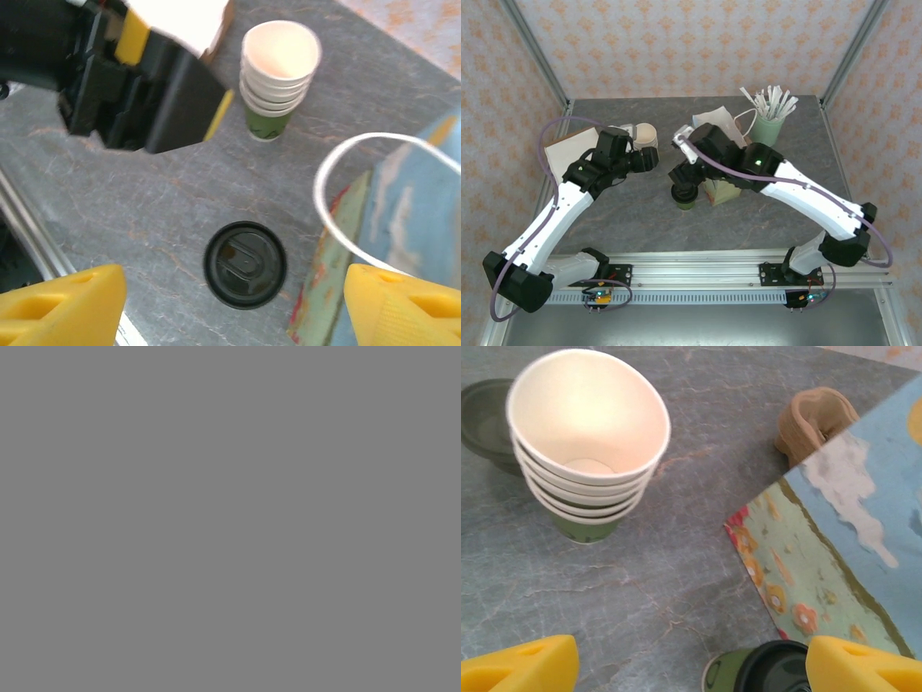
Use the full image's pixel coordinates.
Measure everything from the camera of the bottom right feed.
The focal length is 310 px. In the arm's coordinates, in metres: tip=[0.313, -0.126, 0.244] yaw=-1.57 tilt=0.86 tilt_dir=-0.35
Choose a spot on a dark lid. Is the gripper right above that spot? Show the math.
Dark lid: pixel (480, 417)
Where the gripper would land: (607, 647)
Offset right in the picture: about -0.134 m
Offset up in the picture: about 0.199 m
Picture right, in the arm's axes = (cos(yaw), sin(yaw)) = (cos(-1.57), sin(-1.57)) = (0.001, -1.000)
Picture up, in the arm's axes = (-sin(yaw), cos(yaw)) = (1.000, 0.001)
Move = offset right * picture right + offset up * picture up = -0.134 * (0.001, -1.000) + 0.199 * (1.000, 0.001) = (0.199, 0.134) m
Target = tip + move = (0.313, -0.126) + (0.199, 0.134) = (0.512, 0.008) m
Length of the move = sqrt(0.199^2 + 0.134^2) = 0.240 m
Lined up (within 0.02 m)? 0.240 >= 0.02, so no
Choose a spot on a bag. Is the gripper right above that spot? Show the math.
Bag: pixel (865, 543)
Where the gripper would land: (607, 647)
Offset right in the picture: about 0.164 m
Offset up in the picture: about 0.072 m
Picture right, in the arm's axes = (cos(yaw), sin(yaw)) = (cos(-1.57), sin(-1.57)) = (0.001, -1.000)
Picture up, in the arm's axes = (-sin(yaw), cos(yaw)) = (1.000, 0.001)
Move = offset right * picture right + offset up * picture up = 0.164 * (0.001, -1.000) + 0.072 * (1.000, 0.001) = (0.072, -0.164) m
Target = tip + move = (0.313, -0.126) + (0.072, -0.164) = (0.385, -0.290) m
Length of the move = sqrt(0.072^2 + (-0.164)^2) = 0.179 m
Lined up (within 0.02 m)? 0.179 >= 0.02, so no
